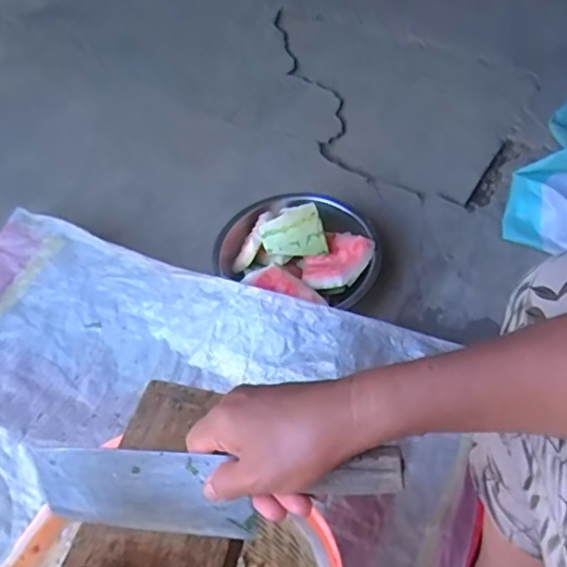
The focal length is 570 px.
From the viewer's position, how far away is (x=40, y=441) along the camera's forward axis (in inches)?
32.03

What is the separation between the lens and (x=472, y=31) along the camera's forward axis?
148.4 cm

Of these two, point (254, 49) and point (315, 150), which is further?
point (254, 49)

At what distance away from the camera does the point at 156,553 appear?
0.488 meters

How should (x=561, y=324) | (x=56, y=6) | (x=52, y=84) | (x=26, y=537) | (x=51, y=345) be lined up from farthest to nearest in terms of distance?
(x=56, y=6) → (x=52, y=84) → (x=51, y=345) → (x=26, y=537) → (x=561, y=324)

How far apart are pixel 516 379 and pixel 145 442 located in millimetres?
359

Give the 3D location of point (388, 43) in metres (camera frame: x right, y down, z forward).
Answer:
(0.263, -0.602, 1.436)

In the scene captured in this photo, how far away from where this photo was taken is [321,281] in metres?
0.886

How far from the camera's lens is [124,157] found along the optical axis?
1187 millimetres

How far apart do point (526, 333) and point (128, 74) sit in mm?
1303

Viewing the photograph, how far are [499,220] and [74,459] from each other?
84.5 cm

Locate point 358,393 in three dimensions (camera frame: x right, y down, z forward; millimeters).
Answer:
(43, 63, 328)

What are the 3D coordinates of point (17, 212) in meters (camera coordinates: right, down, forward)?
(-0.491, -0.131, 1.057)

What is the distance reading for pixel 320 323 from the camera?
2.693ft

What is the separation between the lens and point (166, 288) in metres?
0.924

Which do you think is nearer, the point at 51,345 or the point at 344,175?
the point at 51,345

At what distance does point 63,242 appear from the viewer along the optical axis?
1012mm

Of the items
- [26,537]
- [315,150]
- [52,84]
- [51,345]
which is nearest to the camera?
[26,537]

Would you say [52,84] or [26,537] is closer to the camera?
[26,537]

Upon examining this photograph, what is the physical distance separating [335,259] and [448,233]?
0.782 feet

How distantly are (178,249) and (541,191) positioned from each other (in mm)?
656

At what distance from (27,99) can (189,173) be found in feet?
1.695

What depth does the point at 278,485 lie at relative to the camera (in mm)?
327
